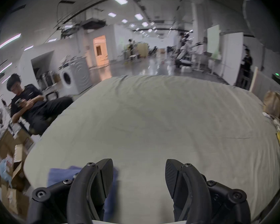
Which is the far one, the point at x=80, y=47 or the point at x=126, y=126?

I think the point at x=80, y=47.

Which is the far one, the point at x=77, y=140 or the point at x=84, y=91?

I think the point at x=84, y=91.

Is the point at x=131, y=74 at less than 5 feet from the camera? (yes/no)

no

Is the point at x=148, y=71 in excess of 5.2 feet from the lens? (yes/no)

yes

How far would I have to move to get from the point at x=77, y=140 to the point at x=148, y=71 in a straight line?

Roughly 11.4 feet in a straight line.

